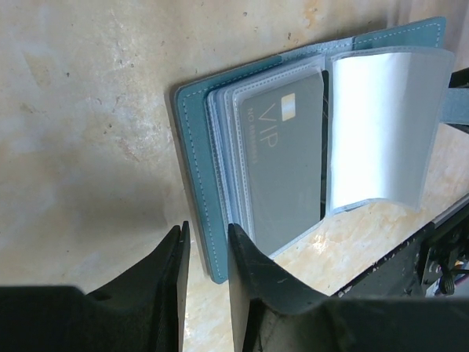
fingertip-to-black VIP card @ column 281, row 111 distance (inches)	2.5
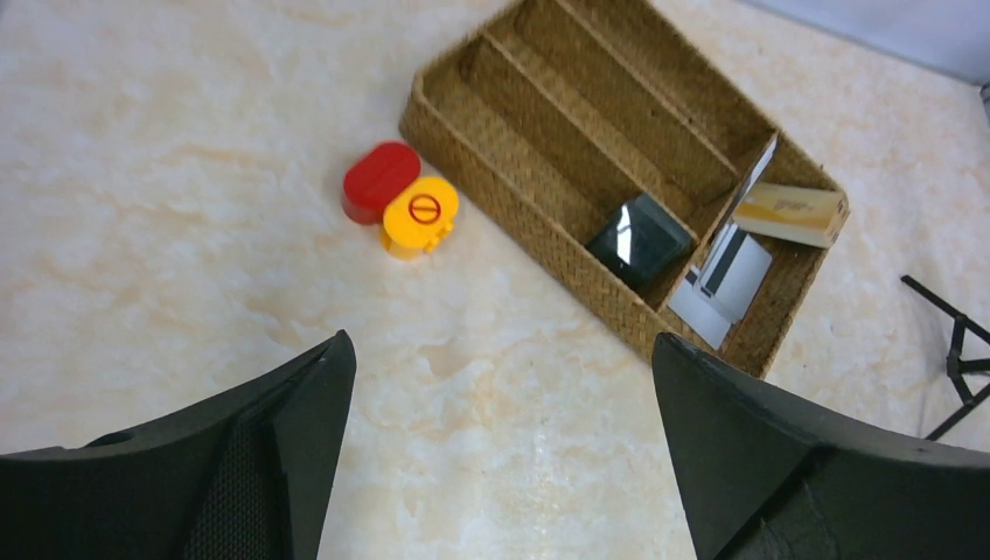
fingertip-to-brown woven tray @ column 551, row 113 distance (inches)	11.9
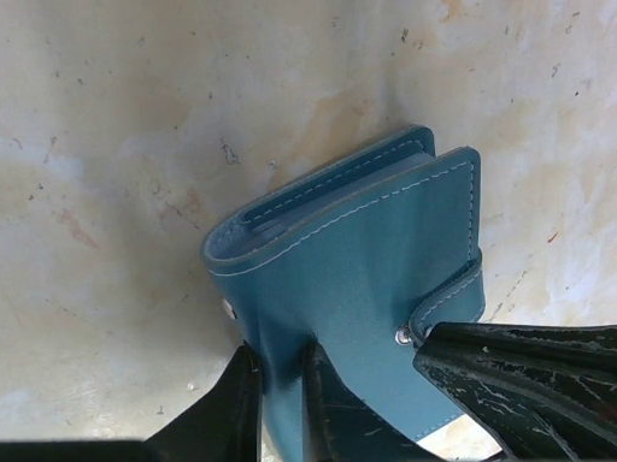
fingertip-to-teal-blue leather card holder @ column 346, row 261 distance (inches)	1.4
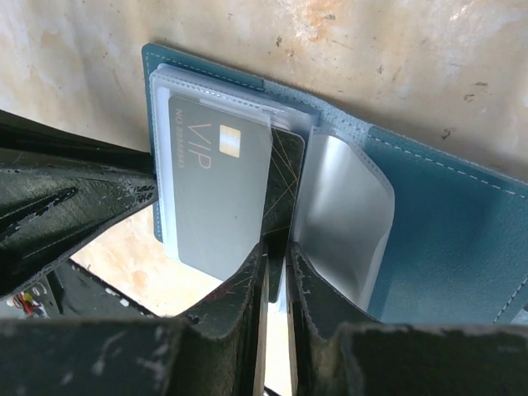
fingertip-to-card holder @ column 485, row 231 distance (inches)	3.0
